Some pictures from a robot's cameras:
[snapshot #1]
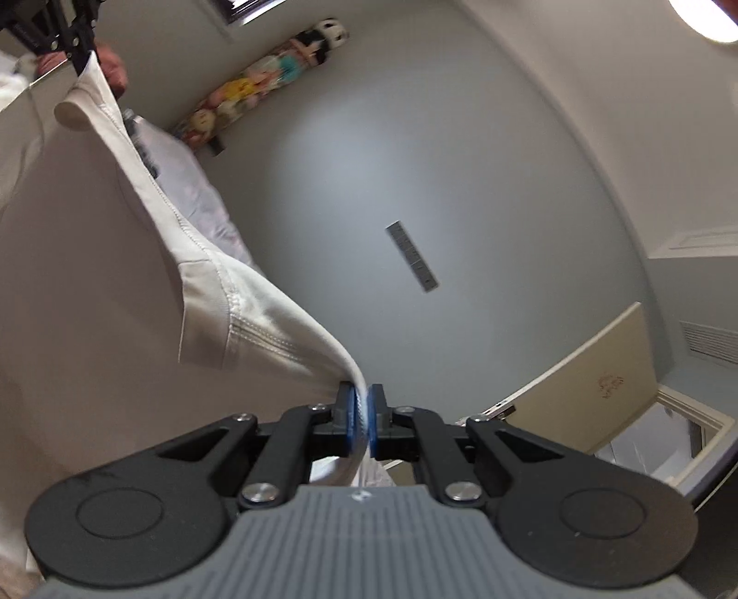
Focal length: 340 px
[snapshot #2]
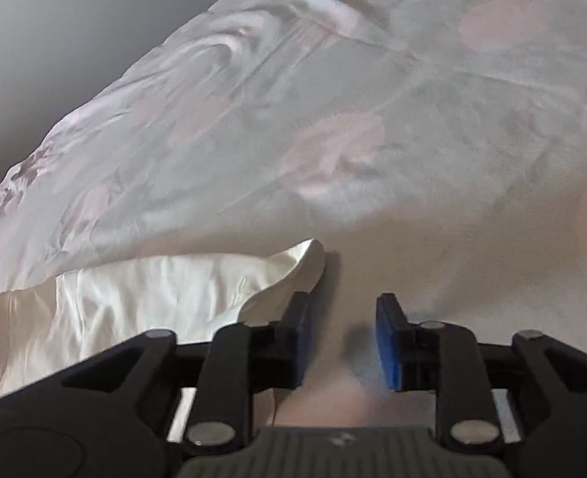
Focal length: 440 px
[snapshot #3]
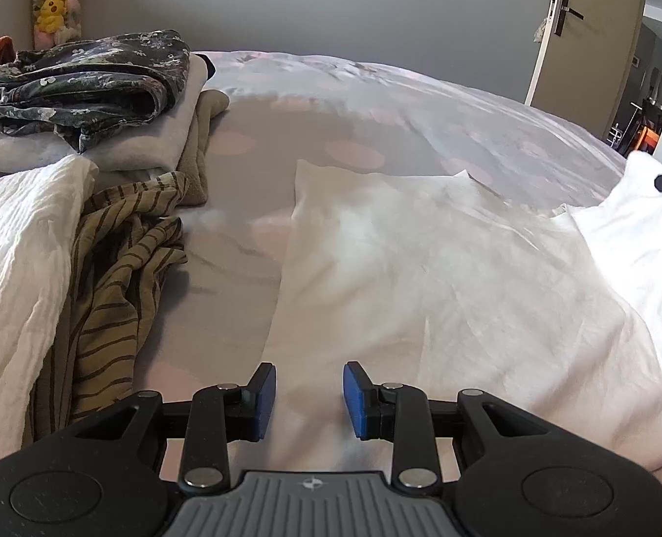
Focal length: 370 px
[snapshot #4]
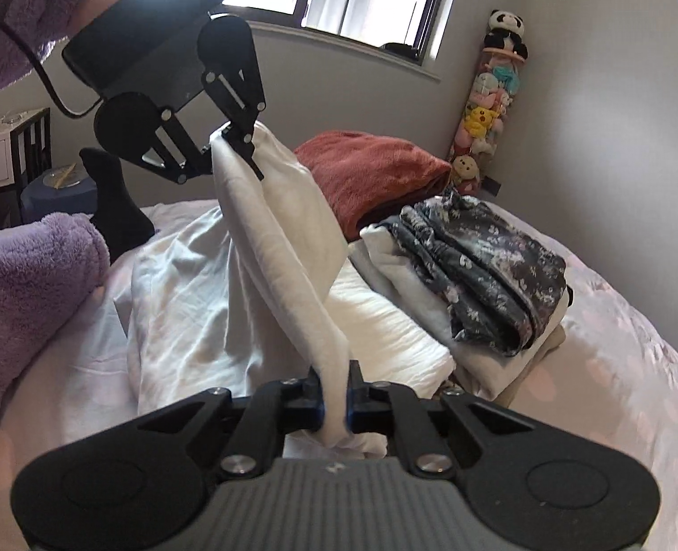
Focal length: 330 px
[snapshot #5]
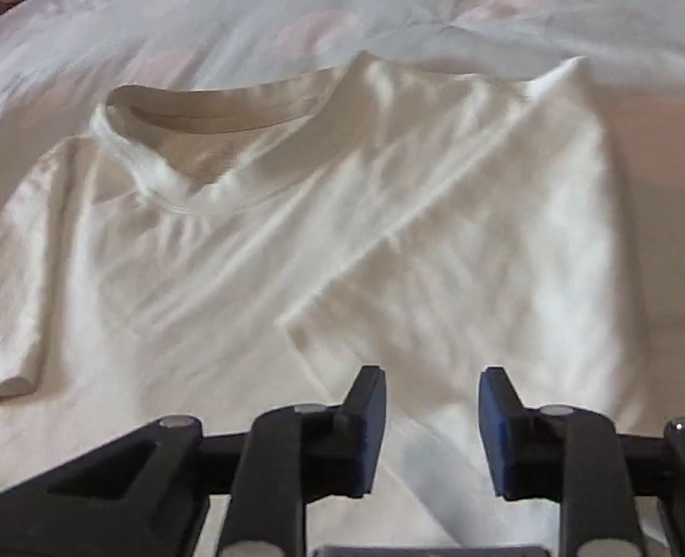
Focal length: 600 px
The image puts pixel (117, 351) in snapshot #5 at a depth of 0.3 m.
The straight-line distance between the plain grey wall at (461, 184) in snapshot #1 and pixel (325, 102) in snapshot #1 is 1.0 m.
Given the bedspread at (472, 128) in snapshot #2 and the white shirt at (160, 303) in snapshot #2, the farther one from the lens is the white shirt.
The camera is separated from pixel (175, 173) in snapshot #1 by 1.0 m.
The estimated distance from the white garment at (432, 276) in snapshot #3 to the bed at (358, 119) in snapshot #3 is 0.4 m.
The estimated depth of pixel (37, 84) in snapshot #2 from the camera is 1.4 m.
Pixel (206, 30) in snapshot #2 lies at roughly 0.6 m from the camera.
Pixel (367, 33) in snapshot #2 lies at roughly 0.3 m from the camera.
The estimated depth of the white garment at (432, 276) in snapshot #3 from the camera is 0.3 m.
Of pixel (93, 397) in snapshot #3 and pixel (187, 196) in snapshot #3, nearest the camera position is pixel (93, 397) in snapshot #3.
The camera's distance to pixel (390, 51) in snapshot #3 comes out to 1.6 m.
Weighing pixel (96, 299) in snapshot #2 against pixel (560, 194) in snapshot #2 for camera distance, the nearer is pixel (560, 194) in snapshot #2.
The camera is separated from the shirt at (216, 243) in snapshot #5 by 0.3 m.
